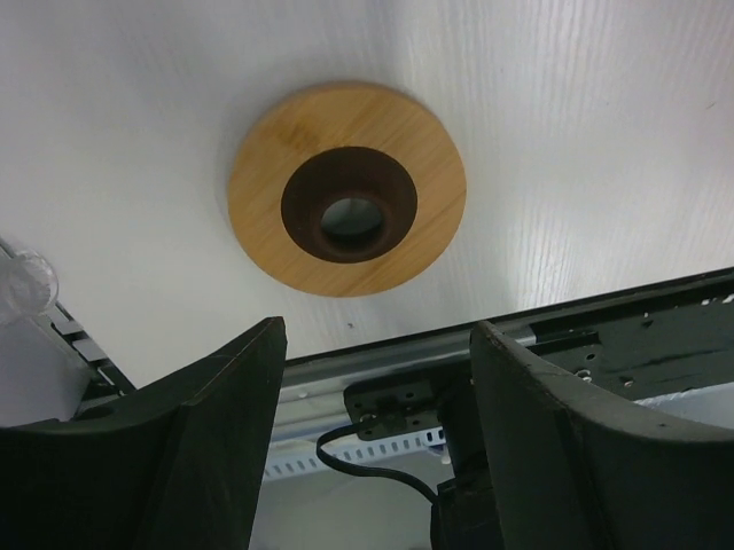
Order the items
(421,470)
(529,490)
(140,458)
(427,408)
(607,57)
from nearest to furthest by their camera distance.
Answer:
1. (140,458)
2. (529,490)
3. (607,57)
4. (427,408)
5. (421,470)

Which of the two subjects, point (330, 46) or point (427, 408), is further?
point (427, 408)

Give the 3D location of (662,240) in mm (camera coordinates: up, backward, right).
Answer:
(23, -283, 185)

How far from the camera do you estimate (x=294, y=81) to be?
0.639 feet

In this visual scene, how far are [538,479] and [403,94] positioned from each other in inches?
6.69

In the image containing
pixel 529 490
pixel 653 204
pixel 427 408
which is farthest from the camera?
pixel 427 408

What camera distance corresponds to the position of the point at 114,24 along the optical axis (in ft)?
0.566

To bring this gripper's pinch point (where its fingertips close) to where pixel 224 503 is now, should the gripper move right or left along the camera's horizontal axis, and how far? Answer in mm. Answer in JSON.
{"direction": "left", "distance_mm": 32}

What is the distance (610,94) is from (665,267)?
14.4 cm

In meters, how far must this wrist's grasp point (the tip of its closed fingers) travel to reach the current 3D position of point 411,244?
0.106

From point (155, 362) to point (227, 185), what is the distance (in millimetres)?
149

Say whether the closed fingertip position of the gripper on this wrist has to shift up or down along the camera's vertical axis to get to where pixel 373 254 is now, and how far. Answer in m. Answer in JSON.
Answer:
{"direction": "up", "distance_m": 0.031}

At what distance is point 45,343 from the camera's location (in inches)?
12.79

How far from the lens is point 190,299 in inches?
10.56

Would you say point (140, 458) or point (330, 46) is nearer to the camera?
point (140, 458)

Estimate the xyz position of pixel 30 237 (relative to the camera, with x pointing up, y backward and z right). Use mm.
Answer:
(20, -229, -177)

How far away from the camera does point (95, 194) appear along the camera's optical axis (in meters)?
0.217

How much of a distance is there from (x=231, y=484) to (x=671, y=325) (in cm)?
35.4

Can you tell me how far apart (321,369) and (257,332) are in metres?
0.213

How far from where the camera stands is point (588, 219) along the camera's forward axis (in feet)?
0.868

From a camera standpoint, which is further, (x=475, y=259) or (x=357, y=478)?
(x=357, y=478)

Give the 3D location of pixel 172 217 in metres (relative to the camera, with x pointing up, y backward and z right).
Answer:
(0.030, -0.231, -0.104)

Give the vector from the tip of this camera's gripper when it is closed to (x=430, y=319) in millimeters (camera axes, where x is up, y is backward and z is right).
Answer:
(-10, -156, 38)

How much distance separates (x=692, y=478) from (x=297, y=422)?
34.8cm

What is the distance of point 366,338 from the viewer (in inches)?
12.20

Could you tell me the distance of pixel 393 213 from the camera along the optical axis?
0.741 feet

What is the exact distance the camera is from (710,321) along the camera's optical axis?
340 mm
